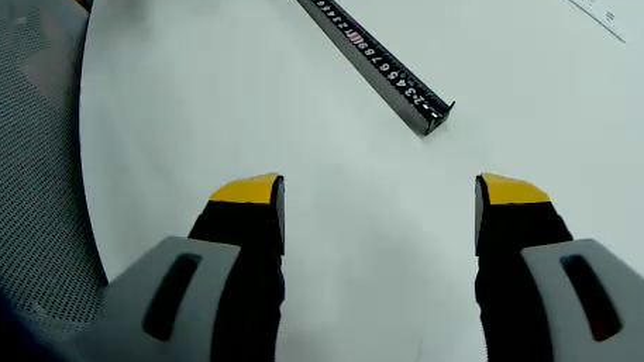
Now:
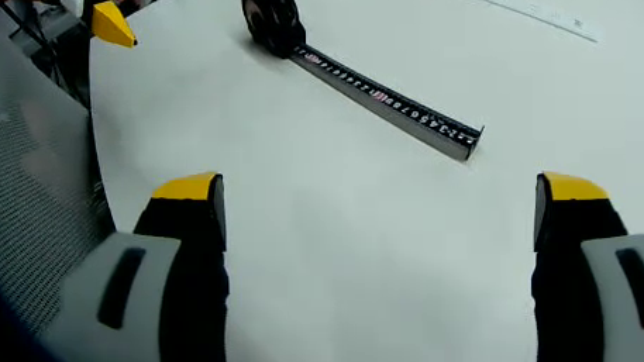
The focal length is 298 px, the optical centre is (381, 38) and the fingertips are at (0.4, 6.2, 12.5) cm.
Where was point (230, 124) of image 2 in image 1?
[203, 39]
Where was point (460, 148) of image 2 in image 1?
[421, 119]
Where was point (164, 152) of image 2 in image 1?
[141, 58]
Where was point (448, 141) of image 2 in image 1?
[411, 108]
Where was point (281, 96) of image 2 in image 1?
[262, 20]
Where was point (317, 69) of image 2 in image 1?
out of view
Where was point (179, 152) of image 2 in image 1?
[154, 59]
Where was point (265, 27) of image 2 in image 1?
out of view
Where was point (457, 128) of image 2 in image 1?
[425, 96]
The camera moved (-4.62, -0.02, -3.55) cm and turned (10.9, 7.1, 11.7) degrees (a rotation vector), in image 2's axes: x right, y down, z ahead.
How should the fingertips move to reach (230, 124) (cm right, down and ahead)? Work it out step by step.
In image 1: (203, 39)
Lens distortion: too large to triangulate
Depth by eye ≈ 25.8 cm
Right of the camera ≈ -14.9 cm
Down from the camera ≈ 8.5 cm
From the fingertips = (right, down, depth) − fingertips = (-14.9, 8.5, 25.8) − (0.4, 6.2, 12.5) = (-15.3, 2.3, 13.3) cm
Would closing now pinch that exact spot? no
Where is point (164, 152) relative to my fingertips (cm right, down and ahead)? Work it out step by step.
In image 1: (141, 58)
Lens distortion: too large to triangulate
Depth by eye ≈ 21.8 cm
Right of the camera ≈ -21.2 cm
Down from the camera ≈ 11.1 cm
From the fingertips = (right, down, depth) − fingertips = (-21.2, 11.1, 21.8) − (0.4, 6.2, 12.5) = (-21.6, 4.9, 9.3) cm
Would closing now pinch that exact spot? no
